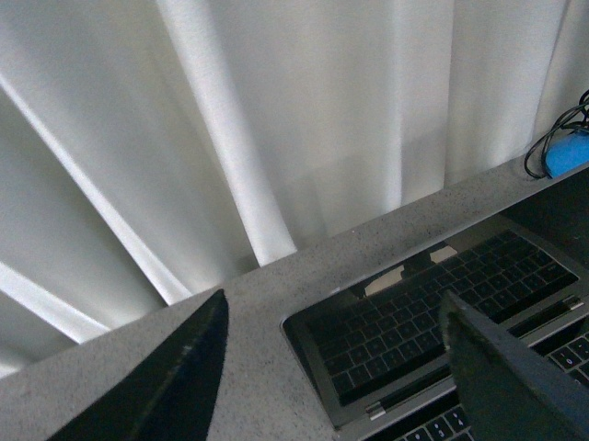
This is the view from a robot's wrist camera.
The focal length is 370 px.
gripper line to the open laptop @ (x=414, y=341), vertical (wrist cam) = 21.3 cm down
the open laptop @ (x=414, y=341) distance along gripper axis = 18.2 cm
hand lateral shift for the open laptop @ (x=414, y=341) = 11.2 cm to the right
